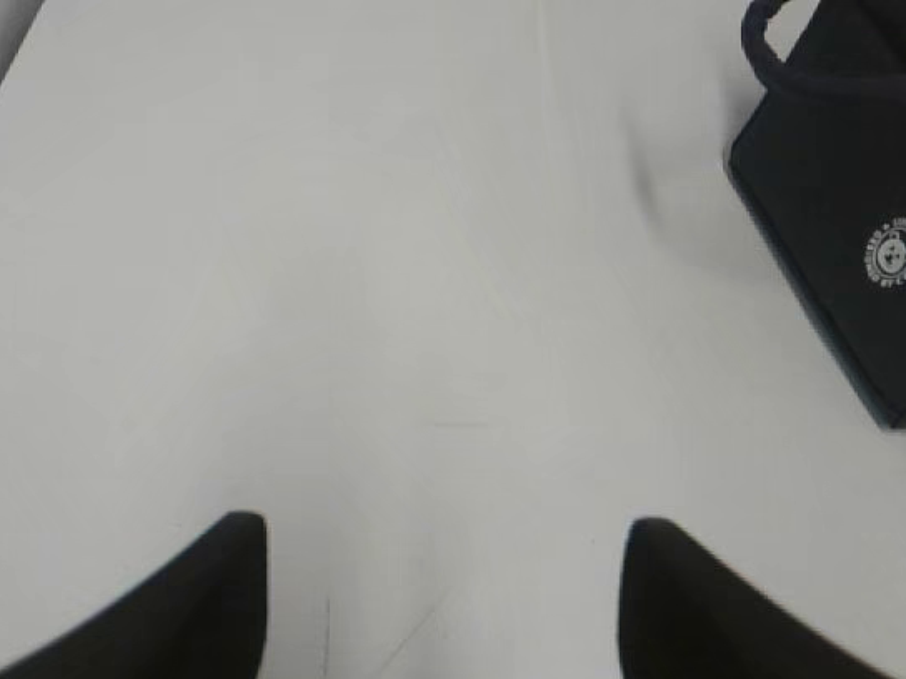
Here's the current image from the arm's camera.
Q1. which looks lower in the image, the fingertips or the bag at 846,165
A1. the fingertips

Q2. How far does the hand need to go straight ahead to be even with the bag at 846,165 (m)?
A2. 0.337

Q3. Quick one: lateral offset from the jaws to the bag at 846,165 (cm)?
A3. right: 20.9

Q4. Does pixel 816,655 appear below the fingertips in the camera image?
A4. yes

